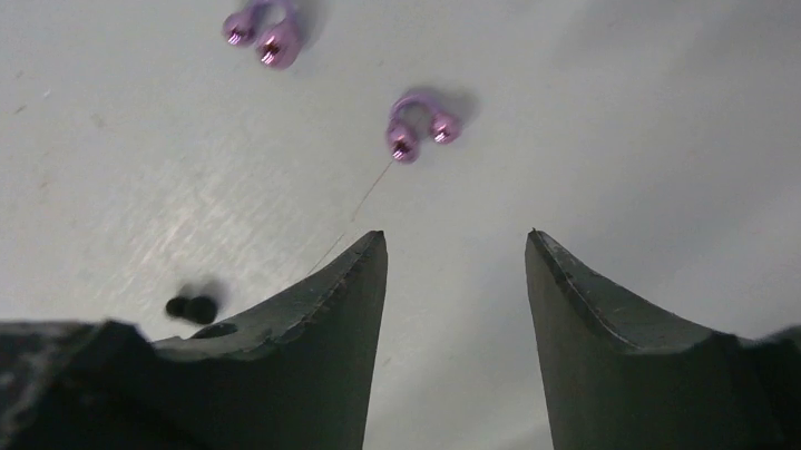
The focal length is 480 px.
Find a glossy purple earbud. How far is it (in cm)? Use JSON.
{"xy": [281, 40], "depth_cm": 17.7}
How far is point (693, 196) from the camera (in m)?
0.203
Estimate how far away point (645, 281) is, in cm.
22.6
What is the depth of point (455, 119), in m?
0.198
